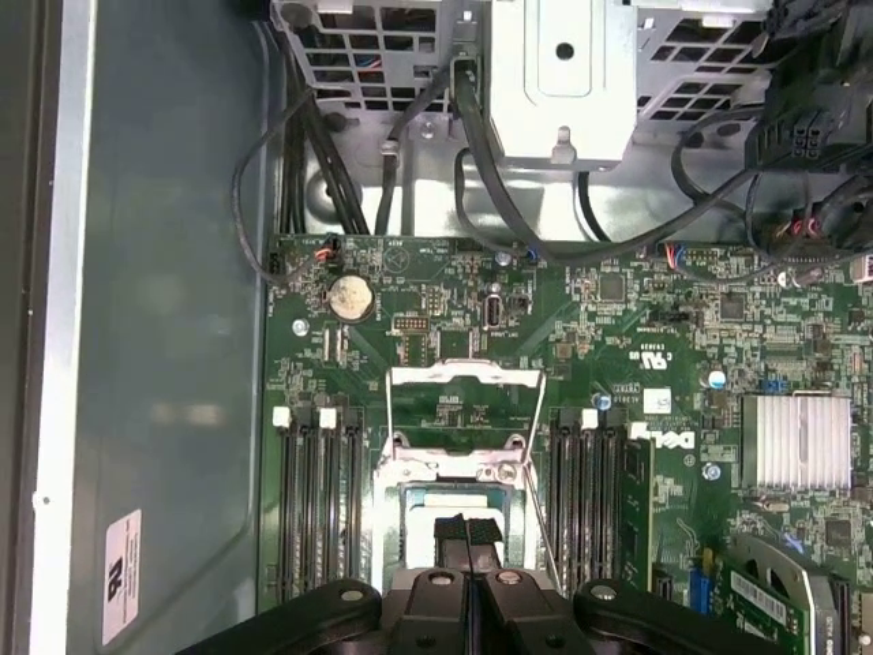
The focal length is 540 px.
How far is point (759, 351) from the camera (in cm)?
25.8
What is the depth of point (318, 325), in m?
0.255
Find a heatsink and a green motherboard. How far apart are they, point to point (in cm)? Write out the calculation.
Heatsink: at (795, 435), depth ≈ 24.6 cm
Green motherboard: at (656, 362), depth ≈ 25.7 cm
Gap in the image plane ≈ 6.9 cm
Depth gap = 25.7 - 24.6 = 1.1 cm
Total distance = √(gap in the image plane² + depth gap²) = √(6.9² + 1.1²) = 7.0 cm
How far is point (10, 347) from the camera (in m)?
0.105
